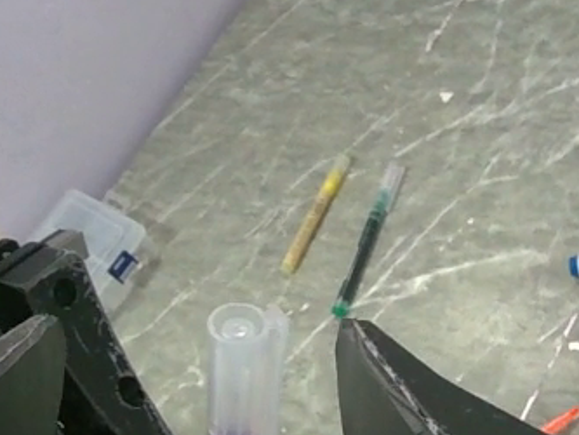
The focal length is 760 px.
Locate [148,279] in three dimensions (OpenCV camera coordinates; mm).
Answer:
(-135, 59, 711)

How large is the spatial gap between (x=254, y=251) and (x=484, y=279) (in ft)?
0.680

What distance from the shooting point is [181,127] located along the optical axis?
82.0cm

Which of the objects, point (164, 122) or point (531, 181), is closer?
point (531, 181)

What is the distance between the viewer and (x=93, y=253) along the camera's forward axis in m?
0.699

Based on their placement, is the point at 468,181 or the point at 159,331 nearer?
the point at 468,181

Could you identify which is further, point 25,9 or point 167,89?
point 167,89

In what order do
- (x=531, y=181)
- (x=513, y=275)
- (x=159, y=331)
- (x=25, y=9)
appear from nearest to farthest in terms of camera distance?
(x=513, y=275), (x=531, y=181), (x=159, y=331), (x=25, y=9)

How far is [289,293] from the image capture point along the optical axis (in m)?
0.623

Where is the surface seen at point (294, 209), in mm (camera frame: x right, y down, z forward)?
(3, -7, 672)

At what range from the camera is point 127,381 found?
20.2cm

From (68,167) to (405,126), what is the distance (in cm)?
36.6

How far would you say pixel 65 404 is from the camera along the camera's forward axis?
7.55 inches

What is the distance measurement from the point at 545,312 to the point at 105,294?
15.00 inches

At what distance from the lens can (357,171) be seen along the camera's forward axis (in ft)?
2.176

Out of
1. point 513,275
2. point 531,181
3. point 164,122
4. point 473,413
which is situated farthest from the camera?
point 164,122

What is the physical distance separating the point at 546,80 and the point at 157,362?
0.398 metres

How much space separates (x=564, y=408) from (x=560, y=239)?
12.3cm

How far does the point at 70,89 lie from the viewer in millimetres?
782

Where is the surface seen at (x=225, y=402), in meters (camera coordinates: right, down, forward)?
(-0.013, 0.037, 0.149)

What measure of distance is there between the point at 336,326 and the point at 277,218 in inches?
5.23

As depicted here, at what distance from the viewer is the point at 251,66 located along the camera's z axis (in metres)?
0.823

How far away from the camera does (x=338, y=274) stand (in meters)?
0.611
